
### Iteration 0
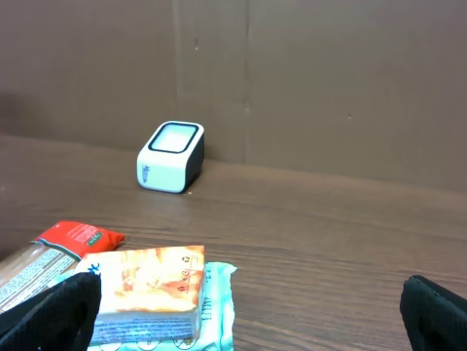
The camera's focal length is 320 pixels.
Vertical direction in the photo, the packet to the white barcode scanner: up.
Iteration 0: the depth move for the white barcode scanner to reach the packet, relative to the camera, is closer
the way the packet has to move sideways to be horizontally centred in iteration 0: right.

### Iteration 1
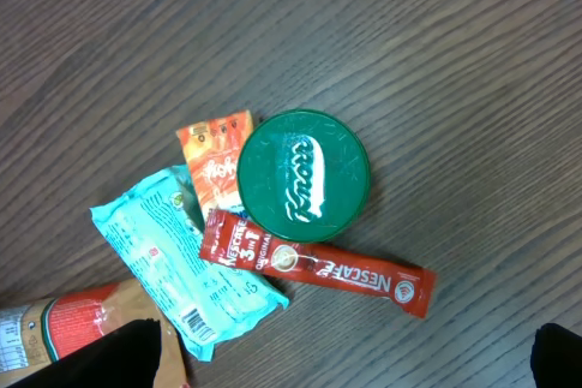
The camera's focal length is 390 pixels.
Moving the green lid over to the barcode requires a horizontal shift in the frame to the left.
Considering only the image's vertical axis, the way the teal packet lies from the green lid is down.
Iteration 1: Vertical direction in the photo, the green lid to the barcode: down.

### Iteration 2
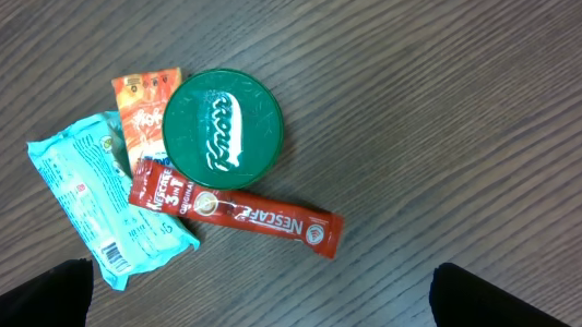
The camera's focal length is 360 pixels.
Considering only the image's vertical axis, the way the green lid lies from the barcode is up.
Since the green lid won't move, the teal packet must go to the right in the image to meet it.
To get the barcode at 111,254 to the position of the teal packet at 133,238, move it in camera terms 17 mm to the right, 13 mm up and 3 mm back.
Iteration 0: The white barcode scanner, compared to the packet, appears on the right side in the image.
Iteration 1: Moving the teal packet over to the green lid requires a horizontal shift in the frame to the right.
